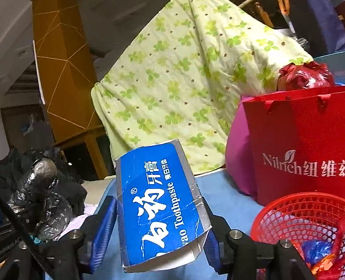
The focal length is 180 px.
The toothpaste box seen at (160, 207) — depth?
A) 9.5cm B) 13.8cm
A) 9.5cm
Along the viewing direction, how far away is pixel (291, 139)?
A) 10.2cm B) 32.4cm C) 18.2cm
B) 32.4cm
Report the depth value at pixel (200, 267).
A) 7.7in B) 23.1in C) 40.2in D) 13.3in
D) 13.3in
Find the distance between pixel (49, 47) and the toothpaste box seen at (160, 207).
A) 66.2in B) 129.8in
A) 66.2in
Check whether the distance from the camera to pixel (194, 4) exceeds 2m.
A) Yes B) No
B) No
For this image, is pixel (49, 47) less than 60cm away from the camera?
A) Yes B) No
B) No
